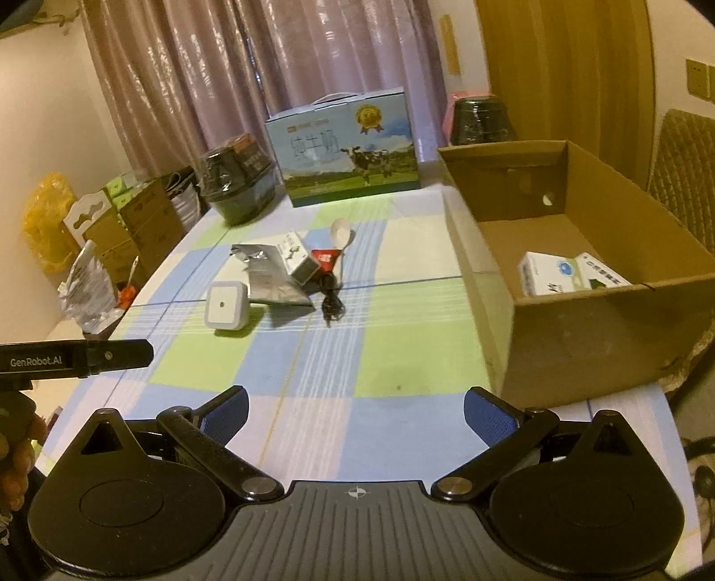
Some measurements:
### Is the spot at pixel (267, 331) less than 0.2 metres from the camera? Reply YES or NO.
NO

### Depth to the spot at pixel (348, 136), please.
It's 0.554 metres away.

### The open cardboard box at pixel (577, 331) is how far from the camera?
Around 0.182 metres.

### Estimate the camera's range to the spot at pixel (336, 27).
1.047 metres or so.

### How far is the small red packet at pixel (325, 260) away from the open cardboard box at pixel (577, 331)?
About 0.346 metres apart.

### Report the depth value at the small red packet at pixel (325, 260).
Its depth is about 0.463 metres.

